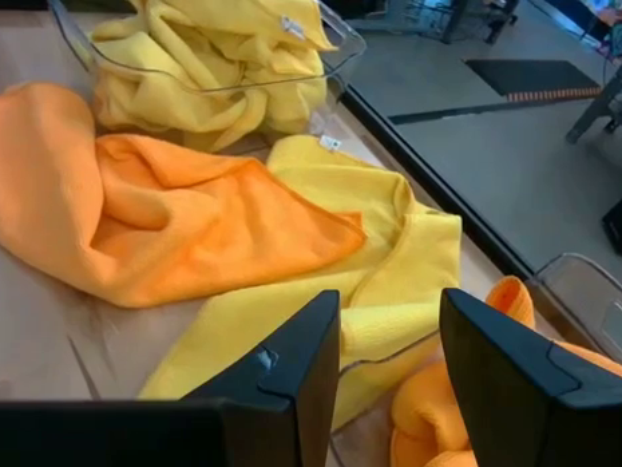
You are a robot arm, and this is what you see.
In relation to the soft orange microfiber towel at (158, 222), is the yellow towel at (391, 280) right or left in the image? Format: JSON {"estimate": "right"}
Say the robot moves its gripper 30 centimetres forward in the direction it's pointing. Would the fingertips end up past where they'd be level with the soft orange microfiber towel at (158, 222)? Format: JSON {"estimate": true}
